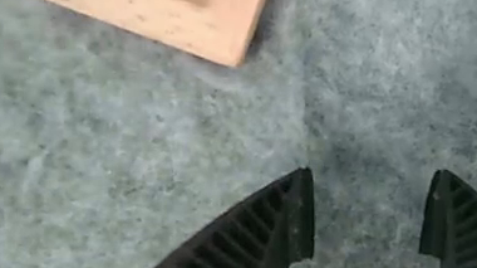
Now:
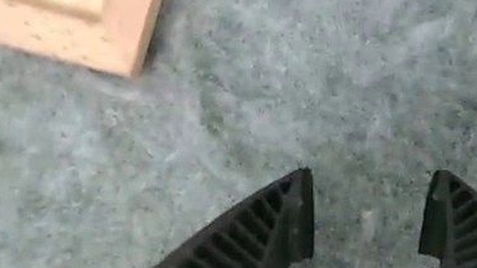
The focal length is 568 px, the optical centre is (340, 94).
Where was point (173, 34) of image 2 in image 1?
[282, 21]
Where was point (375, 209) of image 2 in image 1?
hidden
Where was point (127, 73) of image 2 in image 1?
[231, 64]
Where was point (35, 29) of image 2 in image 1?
[140, 9]
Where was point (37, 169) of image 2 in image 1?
[130, 150]
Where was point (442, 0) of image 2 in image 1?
out of view
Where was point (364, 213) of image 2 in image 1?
hidden
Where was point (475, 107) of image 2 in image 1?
out of view
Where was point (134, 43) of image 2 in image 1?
[242, 32]
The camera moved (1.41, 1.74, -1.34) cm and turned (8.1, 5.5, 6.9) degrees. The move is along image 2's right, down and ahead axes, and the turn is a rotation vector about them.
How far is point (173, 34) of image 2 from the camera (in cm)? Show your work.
In image 1: (282, 21)
Lens distortion: small
With the camera's turn undone = (282, 21) rotated by (-8.1, -5.5, -6.9) degrees = (223, 112)
Shift in y = 112 − 34 = 78 px
Pixels from centre = 112 − 94 = 18 px
Depth = (focal length × move down − pixels from centre × move ahead) / shift = (568 × 1.74 − 18 × (-1.34)) / 78 = (988.32 − (-24.12)) / 78 = 1012.44 / 78 = 13.0 cm
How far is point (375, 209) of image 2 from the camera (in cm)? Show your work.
In image 1: hidden, so can't triangulate
Depth by eye ≈ 13.8 cm
